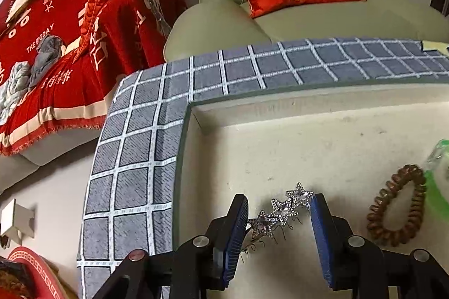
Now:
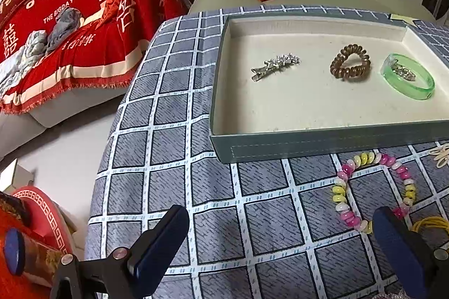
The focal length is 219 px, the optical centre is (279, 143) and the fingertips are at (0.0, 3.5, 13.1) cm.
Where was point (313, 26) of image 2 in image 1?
[331, 100]
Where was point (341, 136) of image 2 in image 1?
out of view
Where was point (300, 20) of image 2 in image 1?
[309, 96]
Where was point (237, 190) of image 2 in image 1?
out of view
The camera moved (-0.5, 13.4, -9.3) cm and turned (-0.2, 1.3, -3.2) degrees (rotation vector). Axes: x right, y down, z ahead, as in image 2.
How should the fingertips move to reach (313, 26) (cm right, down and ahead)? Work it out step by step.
Same point in image 1: (331, 100)
Lens distortion: too large to triangulate
Depth ≈ 27.9 cm
Right of the camera ≈ 4.8 cm
Down from the camera ≈ -16.8 cm
From the fingertips = (right, down, depth) - fingertips = (4.8, -16.8, 27.9) - (0.0, 3.5, 13.1) = (4.8, -20.3, 14.8) cm
If I closed now, would that point be between the fingertips? no
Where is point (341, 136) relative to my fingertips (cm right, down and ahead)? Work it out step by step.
Same point in image 1: out of view, so can't triangulate
Depth ≈ 15.0 cm
Right of the camera = (x - centre x) * depth / focal length = (341 - 279) * 15.0 / 219 = 4.2 cm
Down from the camera = (y - centre y) * depth / focal length = (136 - 143) * 15.0 / 219 = -0.5 cm
From the fingertips = (right, down, depth) - fingertips = (4.2, -0.5, 15.0) - (0.0, 3.5, 13.1) = (4.2, -4.0, 1.9) cm
If I closed now, would that point be between the fingertips? no
